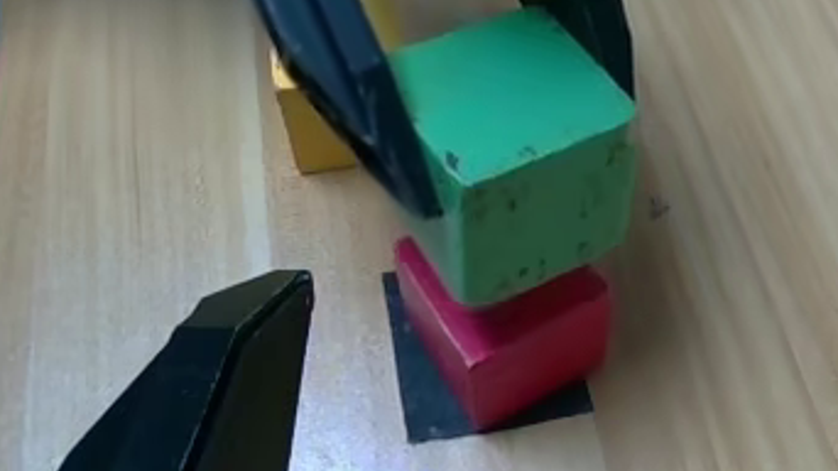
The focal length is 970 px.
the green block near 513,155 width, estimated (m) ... 0.043
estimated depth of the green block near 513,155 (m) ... 0.186
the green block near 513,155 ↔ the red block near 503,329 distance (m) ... 0.055
